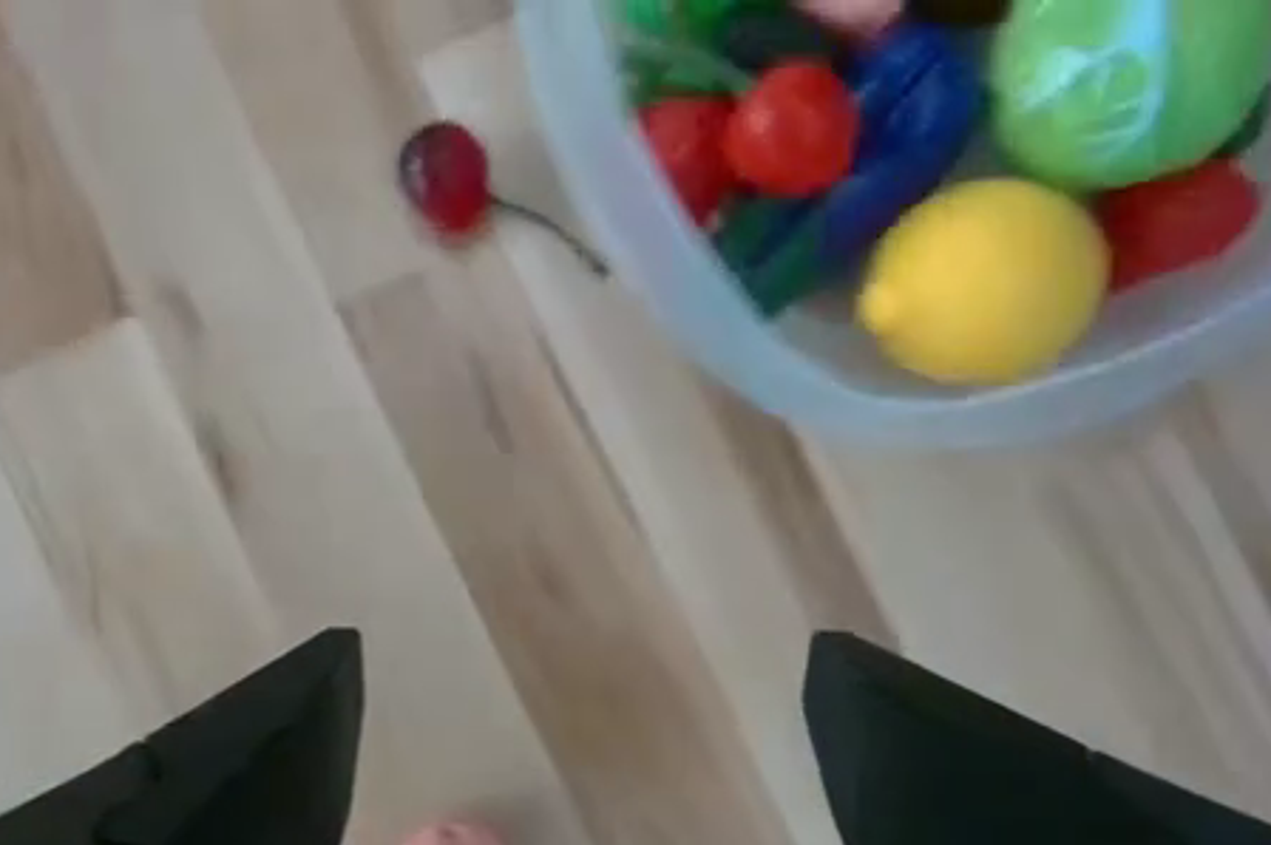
| the lemon at (980, 279) breadth (cm) | 4.6 |
| the lemon at (980, 279) → the cherry at (446, 174) length (cm) | 11.6 |
| the lemon at (980, 279) compared to the cherry at (446, 174), nearer | lemon |
